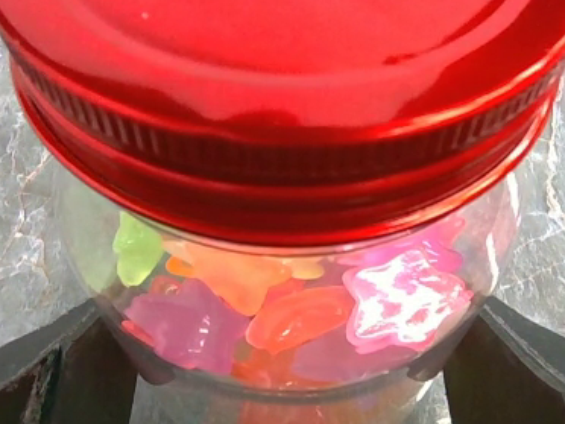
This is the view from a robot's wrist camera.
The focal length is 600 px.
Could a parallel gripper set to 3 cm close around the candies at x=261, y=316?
yes
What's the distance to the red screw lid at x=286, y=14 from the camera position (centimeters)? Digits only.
5.3
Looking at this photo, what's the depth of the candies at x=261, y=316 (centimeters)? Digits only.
6.9
